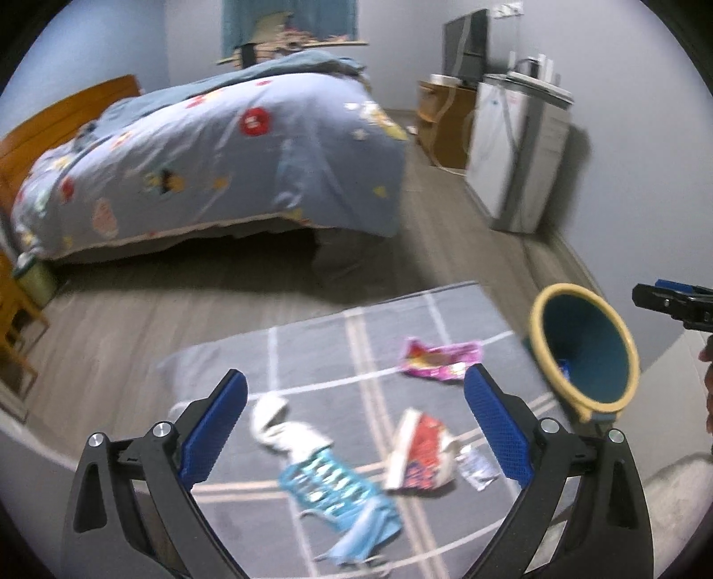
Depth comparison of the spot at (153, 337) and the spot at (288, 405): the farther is the spot at (153, 337).
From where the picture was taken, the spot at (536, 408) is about 0.29 meters away.
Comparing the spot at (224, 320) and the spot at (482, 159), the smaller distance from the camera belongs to the spot at (224, 320).
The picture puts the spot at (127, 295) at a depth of 0.75 meters.
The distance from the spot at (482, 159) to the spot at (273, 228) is 0.91 meters.
